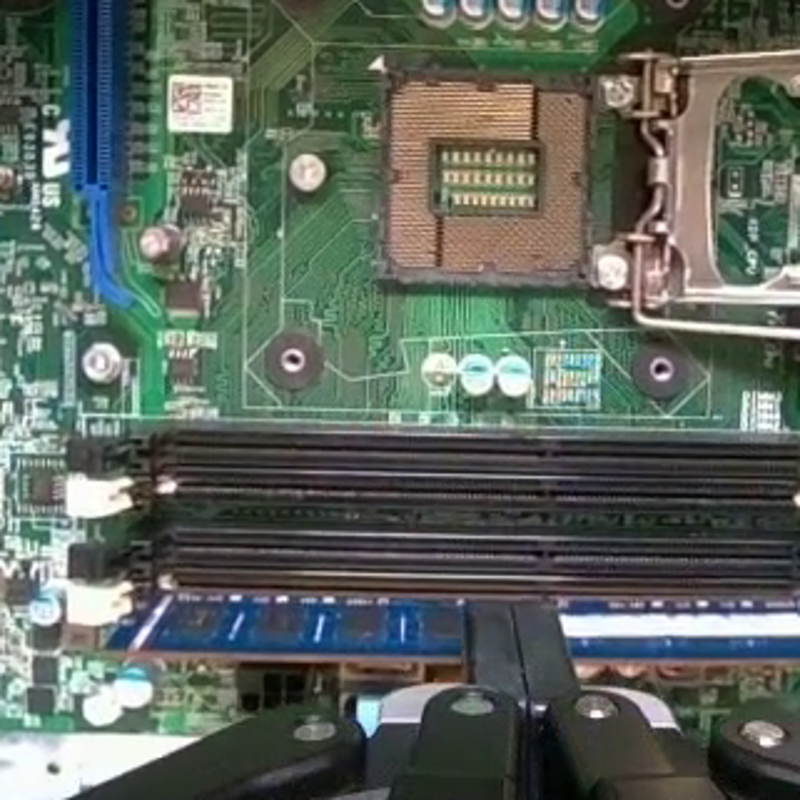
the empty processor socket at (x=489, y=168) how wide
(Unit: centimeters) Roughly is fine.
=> Something like 4 cm.
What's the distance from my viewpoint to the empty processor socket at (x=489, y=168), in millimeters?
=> Its depth is about 197 mm.
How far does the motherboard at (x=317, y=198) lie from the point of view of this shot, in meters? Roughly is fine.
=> It's roughly 0.20 m from the lens.
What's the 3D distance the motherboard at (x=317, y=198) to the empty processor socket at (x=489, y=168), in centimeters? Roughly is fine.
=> About 3 cm apart.
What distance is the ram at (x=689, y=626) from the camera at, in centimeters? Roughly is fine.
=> I'd say 18 cm.
